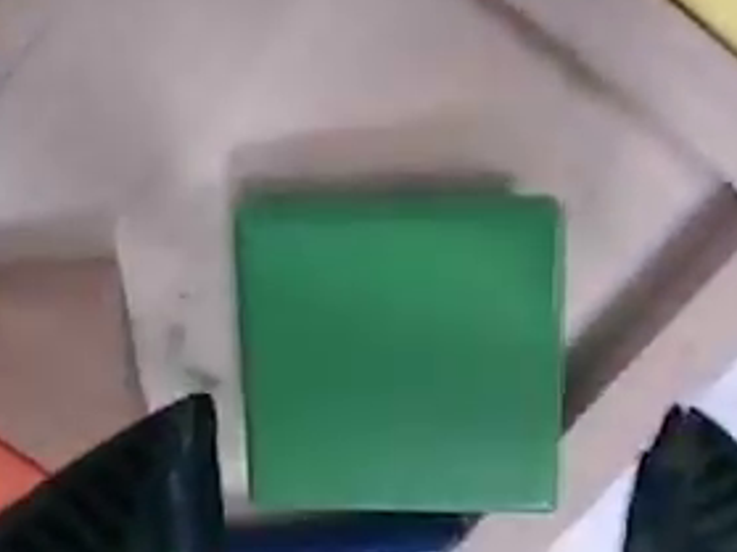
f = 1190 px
**Question:** Am I right that the green square is wider than 0.02 m?
**Answer:** yes

**Question:** Give me the depth of the green square.
**Answer:** about 0.129 m

